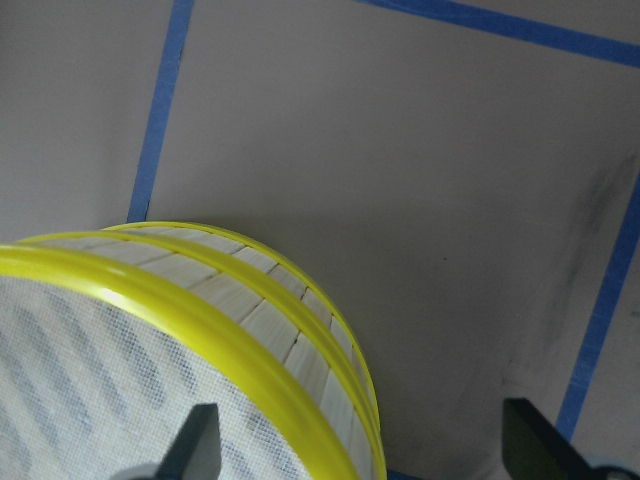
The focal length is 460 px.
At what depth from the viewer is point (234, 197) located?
23.7 centimetres

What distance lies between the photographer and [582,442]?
23.6 cm

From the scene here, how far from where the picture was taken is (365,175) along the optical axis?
0.759 feet

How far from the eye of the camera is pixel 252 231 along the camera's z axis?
0.238 m

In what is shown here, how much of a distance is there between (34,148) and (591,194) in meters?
0.285

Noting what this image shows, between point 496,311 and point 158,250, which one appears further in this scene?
point 496,311

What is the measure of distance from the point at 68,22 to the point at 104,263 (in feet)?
0.564

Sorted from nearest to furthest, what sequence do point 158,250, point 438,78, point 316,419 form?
point 316,419 → point 158,250 → point 438,78

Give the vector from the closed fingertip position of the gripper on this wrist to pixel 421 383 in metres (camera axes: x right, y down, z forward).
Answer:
(0.039, 0.016, 0.080)

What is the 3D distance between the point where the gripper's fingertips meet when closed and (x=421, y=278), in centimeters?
9.2

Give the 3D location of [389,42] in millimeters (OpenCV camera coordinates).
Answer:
(31, -94, 224)

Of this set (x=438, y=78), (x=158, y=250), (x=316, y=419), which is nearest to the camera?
(x=316, y=419)

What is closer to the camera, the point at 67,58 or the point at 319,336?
the point at 319,336

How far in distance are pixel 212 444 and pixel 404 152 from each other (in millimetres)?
156

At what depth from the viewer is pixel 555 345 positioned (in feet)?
0.761

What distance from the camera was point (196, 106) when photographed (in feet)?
0.769

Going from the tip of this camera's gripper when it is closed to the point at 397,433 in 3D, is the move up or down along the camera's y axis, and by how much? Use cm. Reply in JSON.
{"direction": "down", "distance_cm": 4.3}

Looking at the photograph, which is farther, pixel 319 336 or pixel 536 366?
pixel 536 366

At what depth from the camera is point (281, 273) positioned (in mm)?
208

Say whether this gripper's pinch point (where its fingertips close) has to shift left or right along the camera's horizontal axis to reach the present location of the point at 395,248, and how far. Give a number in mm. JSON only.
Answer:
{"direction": "right", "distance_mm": 24}

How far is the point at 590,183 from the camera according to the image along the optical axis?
223 millimetres

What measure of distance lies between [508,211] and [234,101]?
0.482ft

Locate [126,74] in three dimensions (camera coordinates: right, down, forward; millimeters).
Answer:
(-102, -83, 236)

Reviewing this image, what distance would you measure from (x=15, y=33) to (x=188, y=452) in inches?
9.39

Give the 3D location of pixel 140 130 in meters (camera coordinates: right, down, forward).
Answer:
(-0.096, -0.055, 0.238)

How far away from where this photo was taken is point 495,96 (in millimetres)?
223
